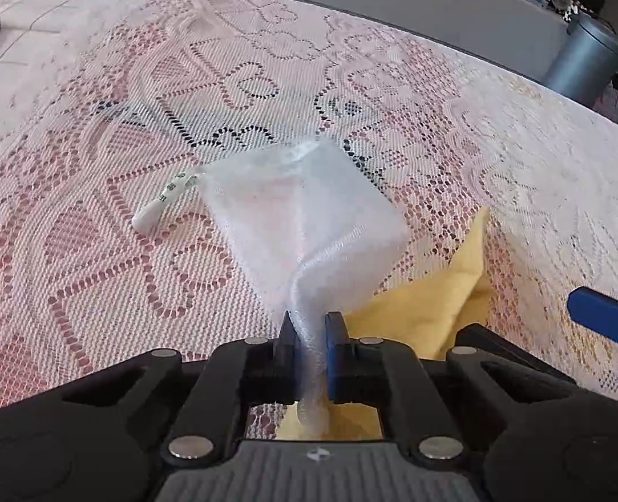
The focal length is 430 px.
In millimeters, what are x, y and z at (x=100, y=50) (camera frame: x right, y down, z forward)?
(-148, -138, 250)

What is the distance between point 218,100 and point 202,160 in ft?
0.183

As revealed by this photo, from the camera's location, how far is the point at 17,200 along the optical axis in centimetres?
17.0

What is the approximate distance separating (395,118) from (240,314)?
181mm

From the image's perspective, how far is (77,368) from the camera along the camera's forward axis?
0.458ft

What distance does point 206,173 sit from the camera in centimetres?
21.0

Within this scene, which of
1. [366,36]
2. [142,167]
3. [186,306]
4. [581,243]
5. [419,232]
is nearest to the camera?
[186,306]

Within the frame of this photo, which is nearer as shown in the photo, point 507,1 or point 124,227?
point 124,227

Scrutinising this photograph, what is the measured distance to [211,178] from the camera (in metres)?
0.206

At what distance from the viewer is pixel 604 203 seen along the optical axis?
0.304 metres

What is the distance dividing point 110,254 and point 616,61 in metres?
1.742

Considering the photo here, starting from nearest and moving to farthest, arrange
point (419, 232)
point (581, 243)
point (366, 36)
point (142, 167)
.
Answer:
point (142, 167) < point (419, 232) < point (581, 243) < point (366, 36)

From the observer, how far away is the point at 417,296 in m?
0.166

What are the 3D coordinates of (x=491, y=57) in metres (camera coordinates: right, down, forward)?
(0.728, -0.763, 1.467)

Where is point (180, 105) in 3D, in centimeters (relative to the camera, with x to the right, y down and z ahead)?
(-7.7, -8.6, 23.6)

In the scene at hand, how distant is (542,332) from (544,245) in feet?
0.223

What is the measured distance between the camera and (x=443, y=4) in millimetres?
1326

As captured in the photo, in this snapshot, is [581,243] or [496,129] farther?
[496,129]

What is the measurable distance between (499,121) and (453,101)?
0.045m

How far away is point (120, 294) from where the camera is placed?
6.35 inches

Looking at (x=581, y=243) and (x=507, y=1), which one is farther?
(x=507, y=1)

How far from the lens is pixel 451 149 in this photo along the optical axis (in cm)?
27.7

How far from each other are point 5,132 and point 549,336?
0.325 m
